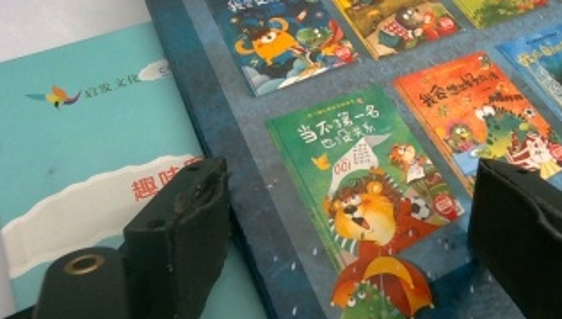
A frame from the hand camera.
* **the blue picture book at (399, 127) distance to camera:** 9.6 centimeters
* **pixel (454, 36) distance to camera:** 11.3 centimeters
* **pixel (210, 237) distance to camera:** 7.2 centimeters
